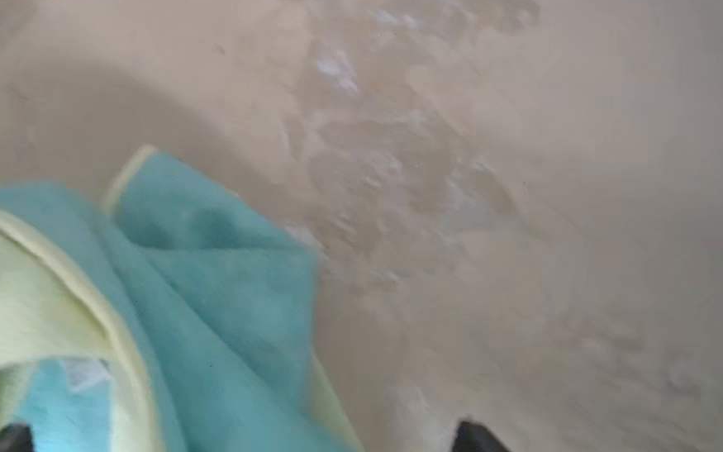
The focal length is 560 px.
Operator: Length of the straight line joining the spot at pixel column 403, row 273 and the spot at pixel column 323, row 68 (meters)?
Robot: 0.087 meters
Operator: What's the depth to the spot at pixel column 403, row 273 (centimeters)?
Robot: 22.7 centimeters
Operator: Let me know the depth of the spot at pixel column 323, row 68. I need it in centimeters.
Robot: 24.0 centimeters
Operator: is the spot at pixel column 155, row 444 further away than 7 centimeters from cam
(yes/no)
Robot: yes
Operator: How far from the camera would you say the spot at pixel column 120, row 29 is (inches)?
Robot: 9.2 inches
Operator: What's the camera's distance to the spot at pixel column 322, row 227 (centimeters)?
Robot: 22.7 centimeters
